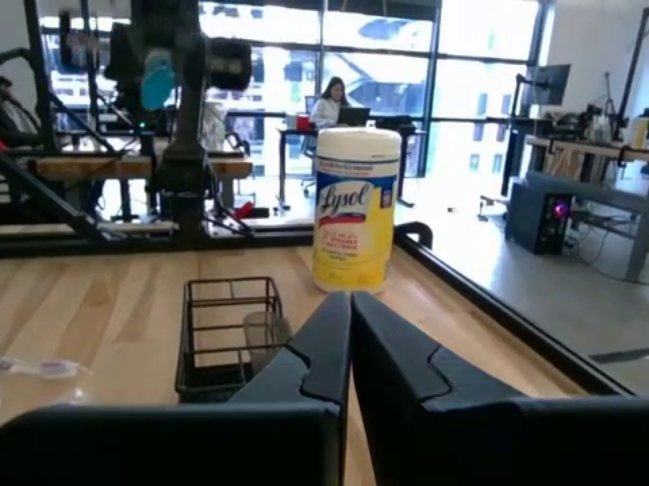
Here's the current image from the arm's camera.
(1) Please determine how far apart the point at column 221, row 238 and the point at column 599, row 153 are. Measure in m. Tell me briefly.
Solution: Close to 2.91 m.
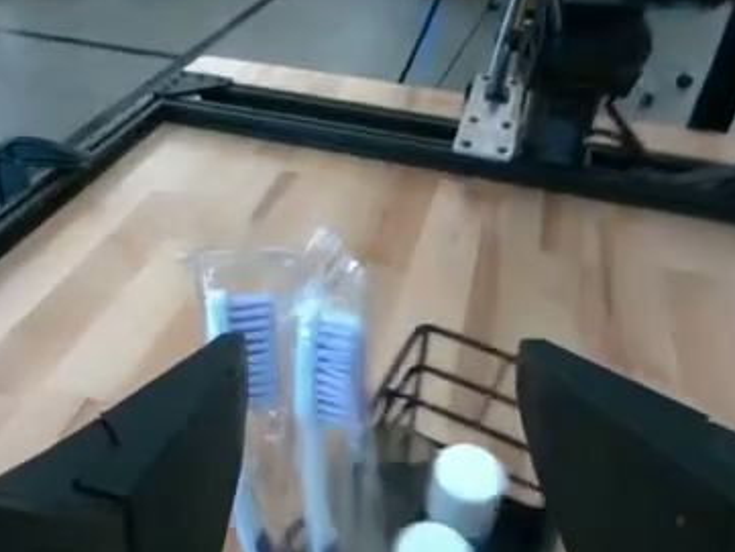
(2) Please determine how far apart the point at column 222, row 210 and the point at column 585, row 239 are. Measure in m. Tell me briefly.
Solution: Close to 0.28 m.
